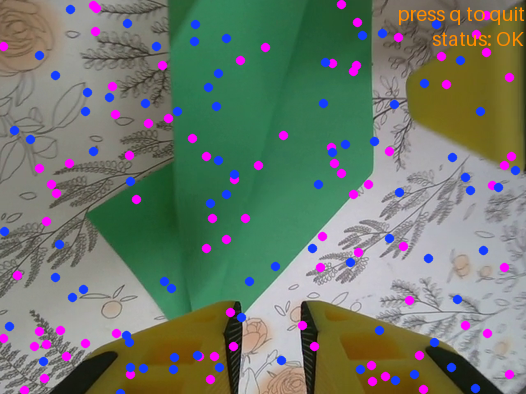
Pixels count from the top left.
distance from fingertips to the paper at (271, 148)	8 centimetres
